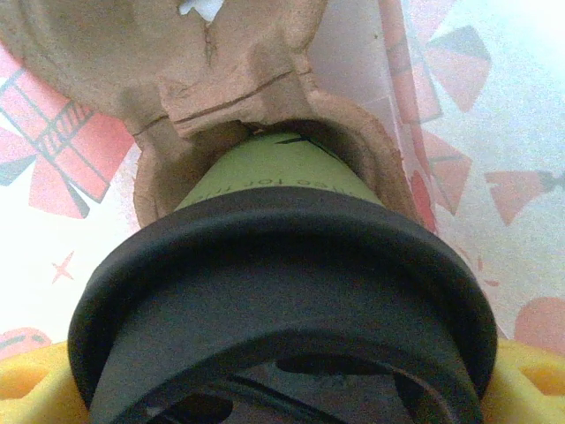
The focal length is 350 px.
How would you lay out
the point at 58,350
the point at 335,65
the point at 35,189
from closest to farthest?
the point at 58,350, the point at 335,65, the point at 35,189

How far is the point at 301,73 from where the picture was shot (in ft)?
0.370

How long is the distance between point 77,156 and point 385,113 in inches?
5.74

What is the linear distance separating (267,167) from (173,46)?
9.2 cm

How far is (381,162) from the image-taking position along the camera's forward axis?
0.414 ft

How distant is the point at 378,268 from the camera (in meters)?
0.065

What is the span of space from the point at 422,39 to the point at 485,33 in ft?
0.079

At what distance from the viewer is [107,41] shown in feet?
0.461

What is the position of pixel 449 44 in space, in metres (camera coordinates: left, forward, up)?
(-0.067, 0.139, 0.069)

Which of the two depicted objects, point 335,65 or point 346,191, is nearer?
point 346,191

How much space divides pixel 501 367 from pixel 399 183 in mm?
72

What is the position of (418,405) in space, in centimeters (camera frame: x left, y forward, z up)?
(-3.0, 7.6, -4.2)

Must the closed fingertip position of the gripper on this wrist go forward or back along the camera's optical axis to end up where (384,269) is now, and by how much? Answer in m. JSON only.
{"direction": "back", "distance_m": 0.028}

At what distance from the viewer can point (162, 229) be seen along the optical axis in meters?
0.062

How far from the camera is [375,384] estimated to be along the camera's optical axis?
0.083 m

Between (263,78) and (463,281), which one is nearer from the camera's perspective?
(463,281)

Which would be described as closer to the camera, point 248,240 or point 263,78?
point 248,240

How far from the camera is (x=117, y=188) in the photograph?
173mm

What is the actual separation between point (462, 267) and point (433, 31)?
0.113 metres

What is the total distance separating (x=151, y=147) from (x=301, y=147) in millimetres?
65

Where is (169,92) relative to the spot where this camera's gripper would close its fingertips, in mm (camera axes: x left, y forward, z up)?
(42, 33, 80)

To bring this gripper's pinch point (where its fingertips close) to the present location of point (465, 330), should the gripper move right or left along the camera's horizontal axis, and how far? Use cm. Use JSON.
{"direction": "right", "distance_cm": 3.9}

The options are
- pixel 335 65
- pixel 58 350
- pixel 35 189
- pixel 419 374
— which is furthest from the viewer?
pixel 35 189

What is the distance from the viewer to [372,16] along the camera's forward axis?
0.136m

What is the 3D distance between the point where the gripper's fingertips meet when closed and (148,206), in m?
0.086

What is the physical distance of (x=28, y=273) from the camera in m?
0.197

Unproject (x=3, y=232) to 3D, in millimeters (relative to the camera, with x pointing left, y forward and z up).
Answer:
(150, 185, -9)
